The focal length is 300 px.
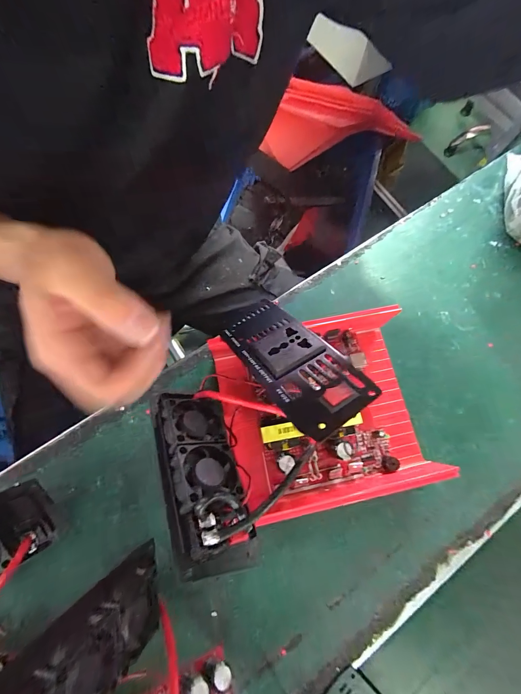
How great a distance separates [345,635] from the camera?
23.4 cm

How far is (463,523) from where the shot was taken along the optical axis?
258 mm

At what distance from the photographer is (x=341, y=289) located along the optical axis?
31.6 cm

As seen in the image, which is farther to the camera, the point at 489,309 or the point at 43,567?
the point at 489,309

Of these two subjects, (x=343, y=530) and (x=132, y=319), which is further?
(x=343, y=530)

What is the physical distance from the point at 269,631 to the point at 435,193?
5.507ft

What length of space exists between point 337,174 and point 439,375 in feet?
3.300

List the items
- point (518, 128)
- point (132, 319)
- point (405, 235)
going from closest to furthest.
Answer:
point (132, 319), point (405, 235), point (518, 128)

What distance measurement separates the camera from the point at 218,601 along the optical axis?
0.234 metres

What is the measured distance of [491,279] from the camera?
1.073 ft

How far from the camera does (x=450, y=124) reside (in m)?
1.317

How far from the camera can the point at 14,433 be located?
1.308 ft

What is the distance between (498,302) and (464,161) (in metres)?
1.400

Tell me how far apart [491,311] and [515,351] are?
0.153ft

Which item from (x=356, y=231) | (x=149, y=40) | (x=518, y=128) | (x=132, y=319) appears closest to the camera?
(x=132, y=319)

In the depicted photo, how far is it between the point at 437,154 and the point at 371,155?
69.3 centimetres

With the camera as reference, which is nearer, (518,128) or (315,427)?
(315,427)

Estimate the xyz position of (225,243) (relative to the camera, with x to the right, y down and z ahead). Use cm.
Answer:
(-5.9, -17.1, 49.1)

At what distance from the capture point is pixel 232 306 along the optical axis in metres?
0.471

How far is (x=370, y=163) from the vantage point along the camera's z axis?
0.926 metres

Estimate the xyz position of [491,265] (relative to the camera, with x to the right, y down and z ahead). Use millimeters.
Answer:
(258, -91, 331)

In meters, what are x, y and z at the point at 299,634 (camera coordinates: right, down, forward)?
(0.030, 0.224, 0.231)

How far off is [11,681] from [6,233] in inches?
9.44
